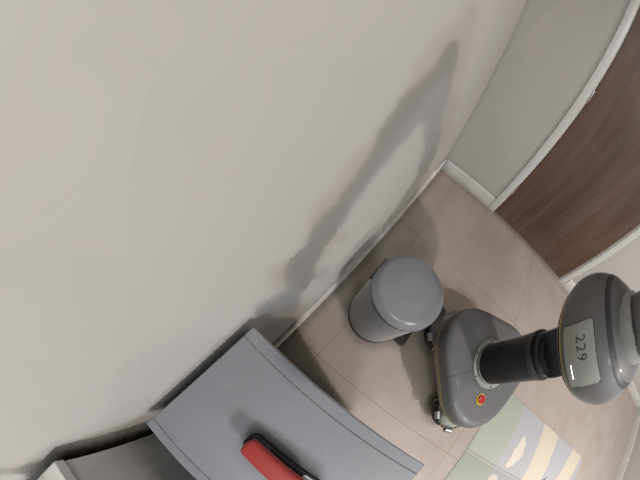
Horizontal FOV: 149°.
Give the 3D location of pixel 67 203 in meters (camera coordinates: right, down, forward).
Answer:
(-0.112, -0.016, 0.068)

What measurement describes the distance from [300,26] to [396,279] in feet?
2.25

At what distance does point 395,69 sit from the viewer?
21.1 cm

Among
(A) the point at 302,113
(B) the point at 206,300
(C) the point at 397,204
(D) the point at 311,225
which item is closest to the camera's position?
(A) the point at 302,113

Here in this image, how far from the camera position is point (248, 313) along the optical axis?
0.38 m

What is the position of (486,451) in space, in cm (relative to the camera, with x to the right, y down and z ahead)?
(82.3, 104.5, 69.3)

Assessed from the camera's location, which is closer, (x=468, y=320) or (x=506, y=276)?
(x=468, y=320)

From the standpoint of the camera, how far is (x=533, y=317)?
1.07 meters

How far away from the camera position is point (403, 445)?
744 millimetres

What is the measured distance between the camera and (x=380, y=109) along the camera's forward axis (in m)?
0.25

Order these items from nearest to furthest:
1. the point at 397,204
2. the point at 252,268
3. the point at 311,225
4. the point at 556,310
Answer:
the point at 252,268
the point at 311,225
the point at 397,204
the point at 556,310

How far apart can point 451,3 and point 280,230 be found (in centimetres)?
36.6

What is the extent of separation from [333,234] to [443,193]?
1.27 metres

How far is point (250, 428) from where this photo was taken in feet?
0.97

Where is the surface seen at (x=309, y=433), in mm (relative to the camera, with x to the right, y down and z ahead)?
(-16, 302, 302)

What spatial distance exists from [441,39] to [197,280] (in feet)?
1.37

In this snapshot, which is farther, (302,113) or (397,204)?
(397,204)

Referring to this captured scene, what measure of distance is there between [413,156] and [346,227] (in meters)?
0.27

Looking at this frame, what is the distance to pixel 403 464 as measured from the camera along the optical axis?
277 mm

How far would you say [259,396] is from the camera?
1.065 feet

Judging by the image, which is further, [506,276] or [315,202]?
[506,276]

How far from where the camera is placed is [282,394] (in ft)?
1.08

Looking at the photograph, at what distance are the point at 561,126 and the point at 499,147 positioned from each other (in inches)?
17.13
